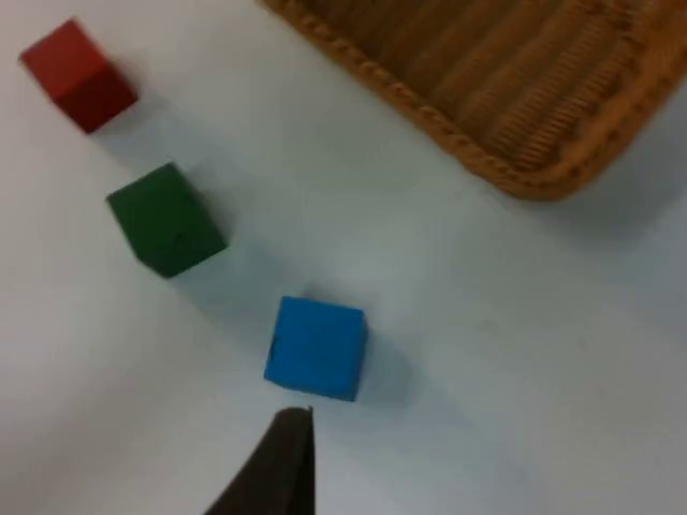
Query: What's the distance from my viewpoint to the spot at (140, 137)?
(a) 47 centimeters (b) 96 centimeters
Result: a
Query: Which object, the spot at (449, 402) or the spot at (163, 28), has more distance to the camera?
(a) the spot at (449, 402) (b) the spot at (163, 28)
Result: b
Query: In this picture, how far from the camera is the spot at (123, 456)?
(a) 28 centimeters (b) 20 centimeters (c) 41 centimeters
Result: c
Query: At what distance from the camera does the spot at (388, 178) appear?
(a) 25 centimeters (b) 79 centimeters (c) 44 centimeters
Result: c
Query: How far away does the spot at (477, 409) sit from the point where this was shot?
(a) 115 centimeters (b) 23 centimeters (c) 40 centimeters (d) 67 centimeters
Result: c
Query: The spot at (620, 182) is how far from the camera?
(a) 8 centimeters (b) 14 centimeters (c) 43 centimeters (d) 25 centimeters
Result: c
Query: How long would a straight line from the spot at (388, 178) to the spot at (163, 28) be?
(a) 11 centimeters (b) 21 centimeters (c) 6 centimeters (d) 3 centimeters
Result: b
